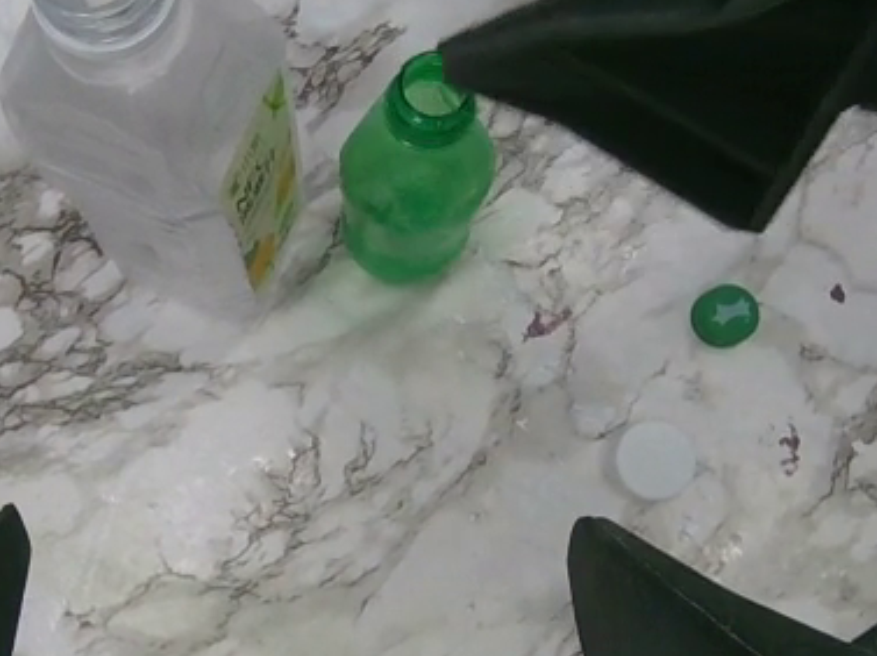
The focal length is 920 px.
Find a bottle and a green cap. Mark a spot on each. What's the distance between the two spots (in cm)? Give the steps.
Bottle: at (147, 94), depth ≈ 26.3 cm
Green cap: at (726, 315), depth ≈ 44.0 cm
Gap in the image plane ≈ 24.7 cm
Depth gap = 44.0 − 26.3 = 17.7 cm
Straight-line distance = √(gap in the image plane² + depth gap²) = √(24.7² + 17.7²) = 30.4 cm
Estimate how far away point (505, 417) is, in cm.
44.9
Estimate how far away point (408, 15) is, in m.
0.472
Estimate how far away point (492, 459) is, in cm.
44.6
